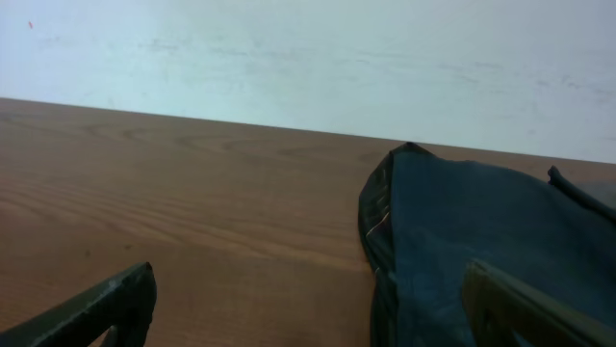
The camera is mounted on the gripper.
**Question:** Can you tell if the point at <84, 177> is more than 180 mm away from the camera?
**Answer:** Yes

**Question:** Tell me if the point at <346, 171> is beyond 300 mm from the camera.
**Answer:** Yes

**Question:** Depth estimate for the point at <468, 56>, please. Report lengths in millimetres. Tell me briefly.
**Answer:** It's roughly 501 mm from the lens.

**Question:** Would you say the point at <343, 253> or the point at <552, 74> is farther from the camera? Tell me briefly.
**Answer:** The point at <552, 74>, it's more distant.

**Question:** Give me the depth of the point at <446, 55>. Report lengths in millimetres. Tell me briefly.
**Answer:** Somewhere near 506 mm.

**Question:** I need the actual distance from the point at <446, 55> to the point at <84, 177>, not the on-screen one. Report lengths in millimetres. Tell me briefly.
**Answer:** approx 586 mm

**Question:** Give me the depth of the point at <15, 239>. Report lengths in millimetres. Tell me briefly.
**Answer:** Roughly 337 mm.

